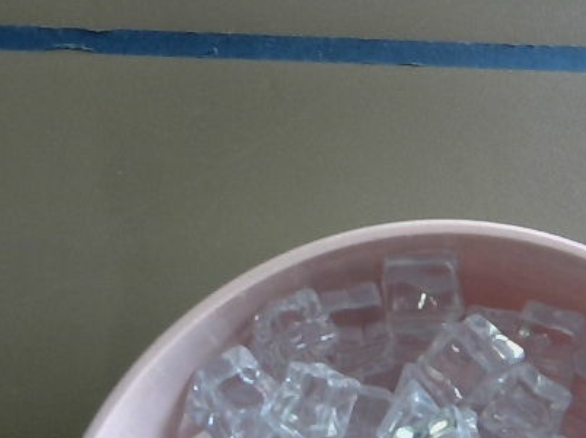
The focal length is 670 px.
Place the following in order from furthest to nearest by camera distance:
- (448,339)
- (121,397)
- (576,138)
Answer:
(576,138) → (448,339) → (121,397)

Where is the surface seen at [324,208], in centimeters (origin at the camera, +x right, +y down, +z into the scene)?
(1.2, -0.4, 26.7)

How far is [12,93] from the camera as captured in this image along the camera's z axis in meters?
0.275

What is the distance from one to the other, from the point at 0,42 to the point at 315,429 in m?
0.193

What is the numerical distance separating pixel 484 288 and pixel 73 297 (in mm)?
160

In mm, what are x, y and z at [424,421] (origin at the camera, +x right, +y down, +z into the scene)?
(41, 63, 207)

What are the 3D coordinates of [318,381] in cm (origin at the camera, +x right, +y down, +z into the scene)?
(0.8, 5.0, 20.8)

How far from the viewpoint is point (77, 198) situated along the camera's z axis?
273 millimetres

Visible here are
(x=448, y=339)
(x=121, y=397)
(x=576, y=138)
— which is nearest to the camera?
(x=121, y=397)

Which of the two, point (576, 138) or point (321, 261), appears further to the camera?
point (576, 138)

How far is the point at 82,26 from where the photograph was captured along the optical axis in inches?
10.75

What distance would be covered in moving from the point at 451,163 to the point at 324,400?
10.9 cm

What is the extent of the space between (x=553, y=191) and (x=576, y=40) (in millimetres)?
62

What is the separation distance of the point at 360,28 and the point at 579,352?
14.7cm

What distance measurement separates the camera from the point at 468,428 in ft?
0.673

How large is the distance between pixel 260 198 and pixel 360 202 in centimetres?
4.0

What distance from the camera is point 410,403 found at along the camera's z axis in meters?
0.209

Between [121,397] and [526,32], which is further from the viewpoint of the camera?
[526,32]

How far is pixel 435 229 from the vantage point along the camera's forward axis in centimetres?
16.5

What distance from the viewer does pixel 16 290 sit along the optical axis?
27.4 cm

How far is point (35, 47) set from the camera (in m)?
0.274

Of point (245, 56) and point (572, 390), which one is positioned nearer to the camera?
point (572, 390)

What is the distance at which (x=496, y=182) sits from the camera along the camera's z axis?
263 millimetres
